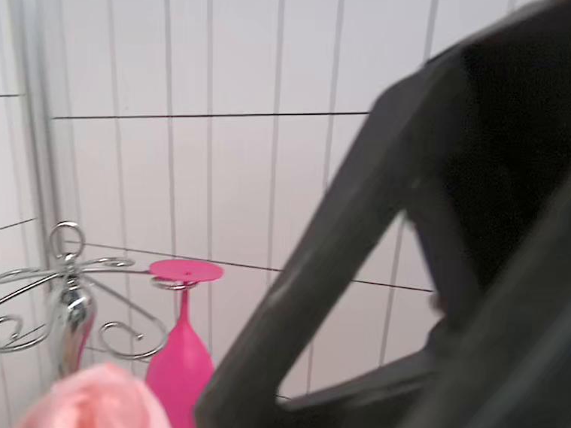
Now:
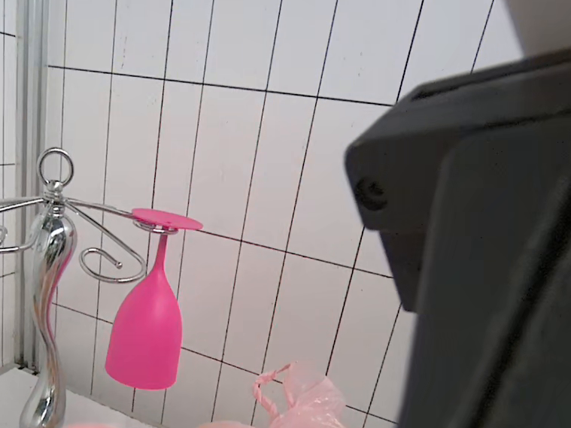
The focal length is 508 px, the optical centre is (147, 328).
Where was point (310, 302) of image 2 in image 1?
[351, 324]
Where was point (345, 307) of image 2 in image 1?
[388, 329]
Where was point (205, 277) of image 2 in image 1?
[235, 312]
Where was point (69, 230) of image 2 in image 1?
[88, 299]
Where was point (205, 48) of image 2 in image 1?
[208, 78]
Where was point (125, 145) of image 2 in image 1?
[139, 185]
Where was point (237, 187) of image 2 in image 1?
[259, 215]
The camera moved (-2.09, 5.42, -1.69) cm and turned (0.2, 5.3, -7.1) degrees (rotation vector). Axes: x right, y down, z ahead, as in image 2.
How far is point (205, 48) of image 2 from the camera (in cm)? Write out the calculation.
Same point in image 1: (208, 78)
Lens distortion: small, but non-square pixels can throw off triangulation
Depth ≈ 61.1 cm
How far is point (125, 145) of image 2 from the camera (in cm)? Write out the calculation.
Same point in image 1: (139, 185)
Lens distortion: small, but non-square pixels can throw off triangulation
Depth ≈ 69.3 cm
